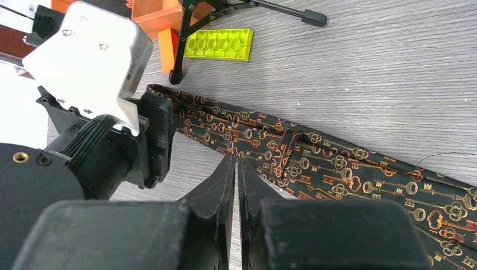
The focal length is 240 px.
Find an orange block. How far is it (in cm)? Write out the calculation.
Location: (167, 36)
Endpoints: (167, 29), (170, 69)
Size in the image = √((170 - 167)² + (69 - 29)²) = 40 px
Physical size ≈ 5.2 cm
Depth = focal length × physical size / size in the image = 240 × 5.2 / 40 = 31.2 cm
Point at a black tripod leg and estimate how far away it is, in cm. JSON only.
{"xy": [176, 74], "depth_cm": 30.8}
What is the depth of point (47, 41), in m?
0.124
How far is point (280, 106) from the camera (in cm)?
24.6
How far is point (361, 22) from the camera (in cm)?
20.6
